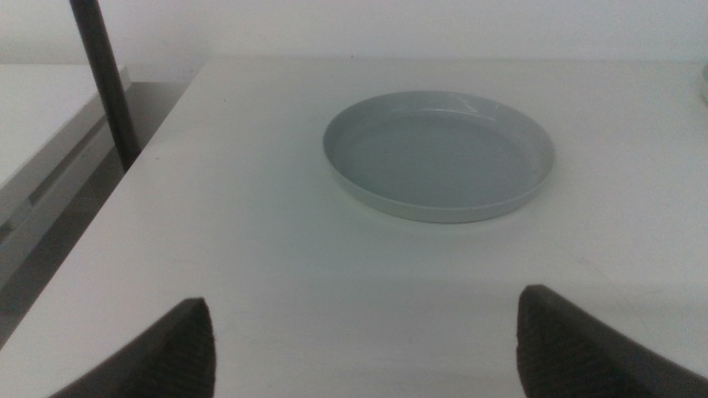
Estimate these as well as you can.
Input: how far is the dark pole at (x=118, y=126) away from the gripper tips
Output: About 38.1 centimeters from the dark pole at (x=118, y=126).
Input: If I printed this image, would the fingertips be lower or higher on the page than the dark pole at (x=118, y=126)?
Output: In the image, the fingertips appear lower than the dark pole at (x=118, y=126).
